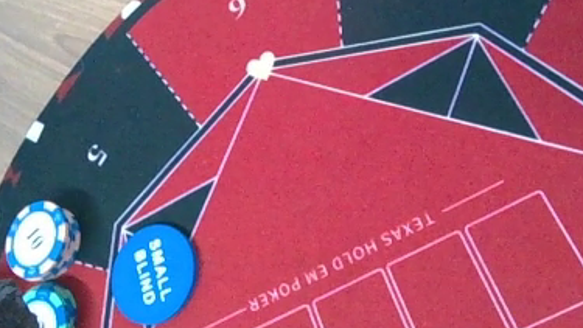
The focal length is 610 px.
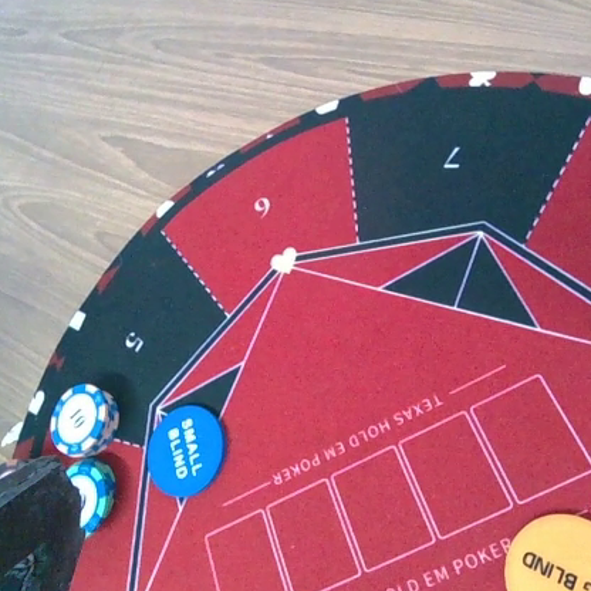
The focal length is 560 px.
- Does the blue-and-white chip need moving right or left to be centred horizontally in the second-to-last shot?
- Right.
